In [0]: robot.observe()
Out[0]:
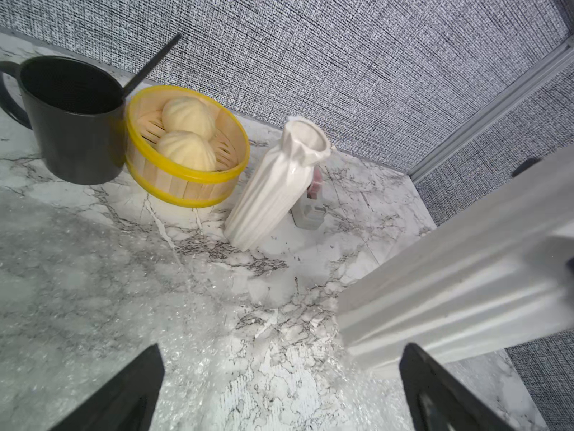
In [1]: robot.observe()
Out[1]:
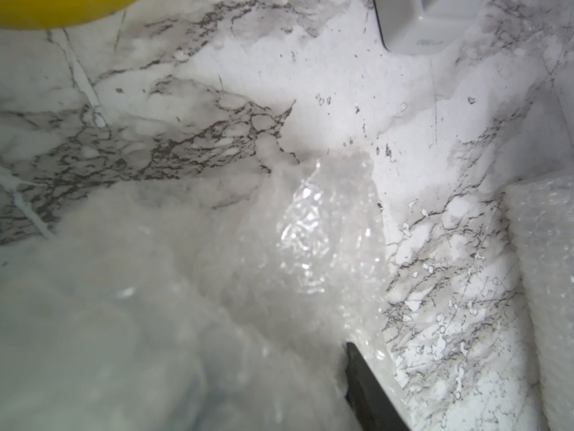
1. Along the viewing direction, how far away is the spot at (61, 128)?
about 3.7 inches
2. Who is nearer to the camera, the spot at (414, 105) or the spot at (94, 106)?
the spot at (94, 106)
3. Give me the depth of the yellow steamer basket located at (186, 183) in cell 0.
about 11.6 inches
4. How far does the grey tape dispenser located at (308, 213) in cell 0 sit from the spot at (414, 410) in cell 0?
about 12.8 inches
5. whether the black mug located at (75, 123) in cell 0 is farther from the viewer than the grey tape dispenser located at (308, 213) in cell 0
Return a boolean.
false
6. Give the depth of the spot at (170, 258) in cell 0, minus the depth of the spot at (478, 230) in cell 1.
4.0 inches
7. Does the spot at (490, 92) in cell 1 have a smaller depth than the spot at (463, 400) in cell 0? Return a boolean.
false
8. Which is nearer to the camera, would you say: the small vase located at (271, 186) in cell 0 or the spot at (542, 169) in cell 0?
the spot at (542, 169) in cell 0
